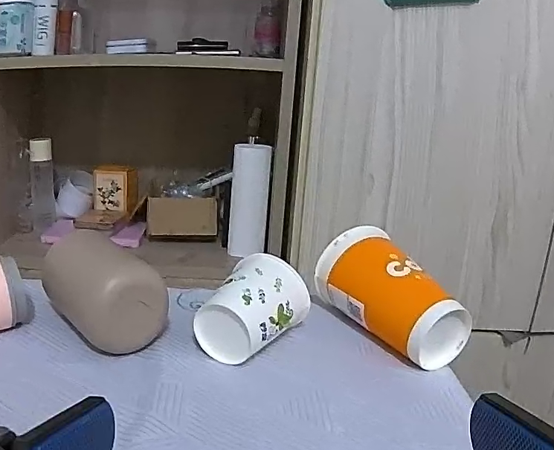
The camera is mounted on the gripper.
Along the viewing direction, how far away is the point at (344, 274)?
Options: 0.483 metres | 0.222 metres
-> 0.483 metres
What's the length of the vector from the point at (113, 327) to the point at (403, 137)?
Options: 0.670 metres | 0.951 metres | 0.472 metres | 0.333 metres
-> 0.472 metres
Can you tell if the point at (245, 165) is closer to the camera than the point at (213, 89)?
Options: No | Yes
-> Yes
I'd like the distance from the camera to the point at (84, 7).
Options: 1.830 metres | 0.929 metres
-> 0.929 metres
